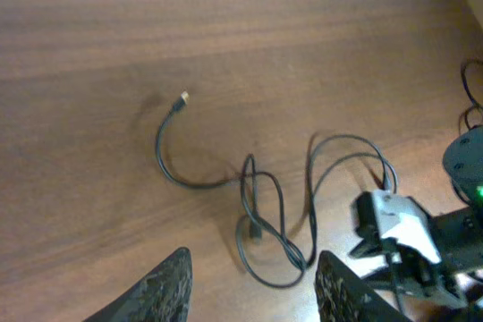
How close are the fingertips to the small connector @ (181, 103), distance-wise? [inches]

16.4

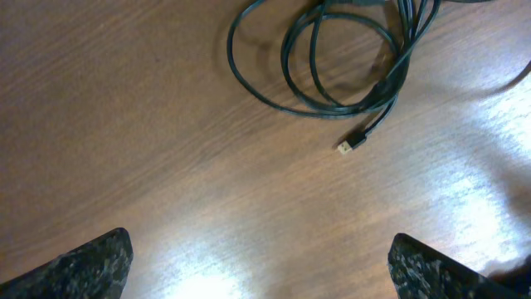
How close are the fingertips to the small connector @ (354, 139), distance-wise? [inches]

9.5

